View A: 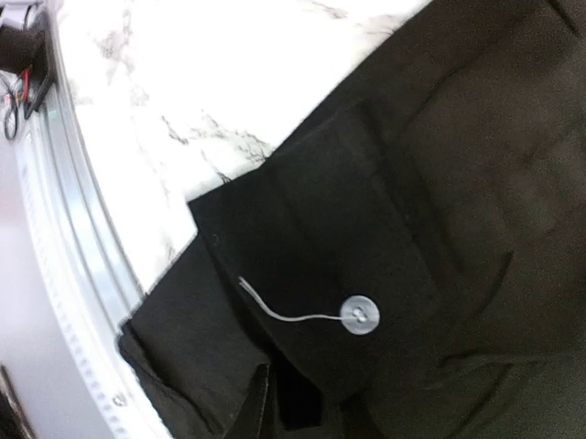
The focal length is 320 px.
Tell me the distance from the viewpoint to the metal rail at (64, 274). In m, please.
Approximately 0.212 m.
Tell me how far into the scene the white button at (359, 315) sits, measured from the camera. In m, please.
Maybe 0.113 m.
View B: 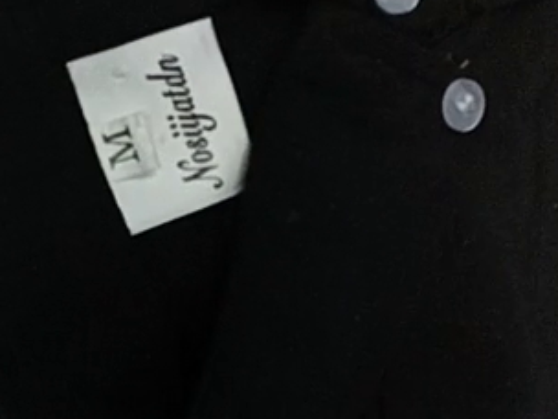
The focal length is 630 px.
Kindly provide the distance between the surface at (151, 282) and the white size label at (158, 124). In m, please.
Roughly 0.027 m in a straight line.
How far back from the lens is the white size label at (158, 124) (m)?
Around 0.105 m.
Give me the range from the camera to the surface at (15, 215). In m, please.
Around 0.097 m.
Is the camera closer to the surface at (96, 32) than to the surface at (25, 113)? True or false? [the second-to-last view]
True
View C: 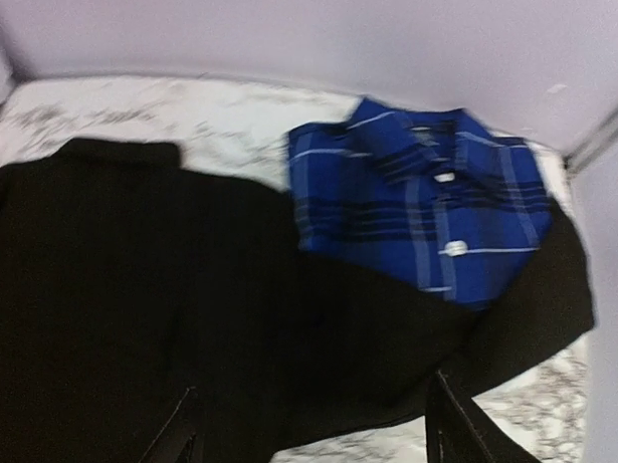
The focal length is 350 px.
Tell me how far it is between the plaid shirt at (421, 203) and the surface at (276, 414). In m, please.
About 0.215 m.
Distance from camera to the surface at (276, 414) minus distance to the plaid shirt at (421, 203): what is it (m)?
I'd say -0.057 m.
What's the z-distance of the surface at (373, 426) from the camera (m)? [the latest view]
About 0.250 m from the camera.
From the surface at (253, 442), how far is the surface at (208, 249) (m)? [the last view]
It's about 0.167 m.
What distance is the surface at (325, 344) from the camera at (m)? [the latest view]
The surface at (325, 344) sits about 0.258 m away.
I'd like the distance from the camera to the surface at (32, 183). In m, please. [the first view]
The depth is 0.247 m.
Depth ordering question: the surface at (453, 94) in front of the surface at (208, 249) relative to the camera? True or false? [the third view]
False
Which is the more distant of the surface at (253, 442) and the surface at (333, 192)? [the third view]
Farther: the surface at (333, 192)
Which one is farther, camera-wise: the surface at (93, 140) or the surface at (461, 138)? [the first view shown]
The surface at (93, 140) is the farther one.
